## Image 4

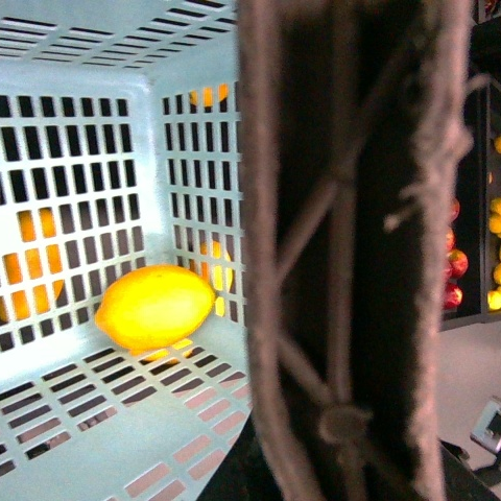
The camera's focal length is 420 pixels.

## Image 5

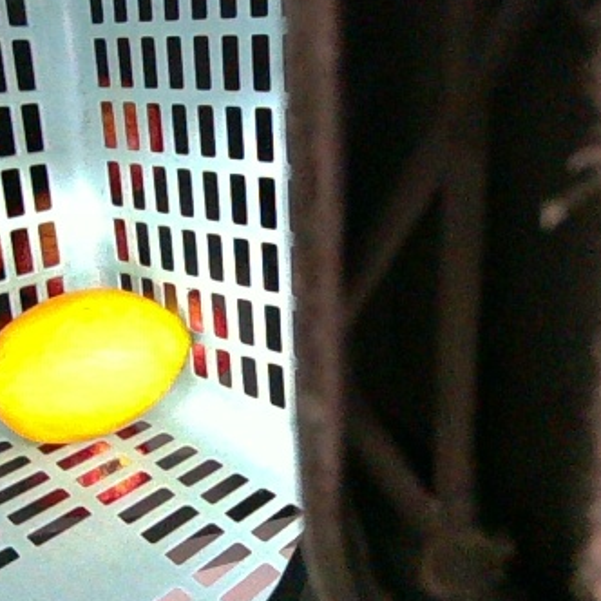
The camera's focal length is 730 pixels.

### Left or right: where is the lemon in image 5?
left

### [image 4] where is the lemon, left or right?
left

